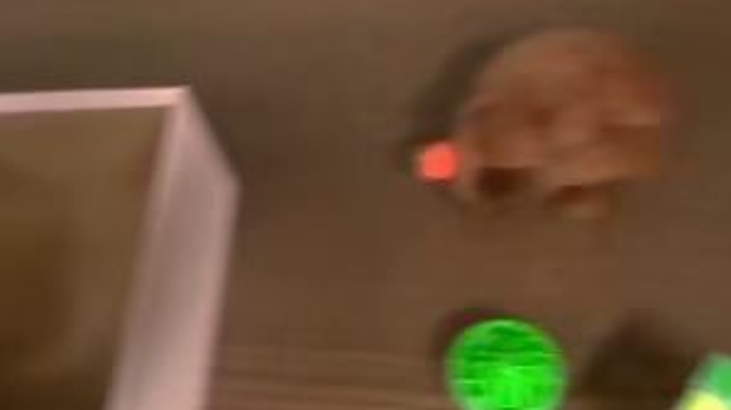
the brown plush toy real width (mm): 103
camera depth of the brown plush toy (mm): 397
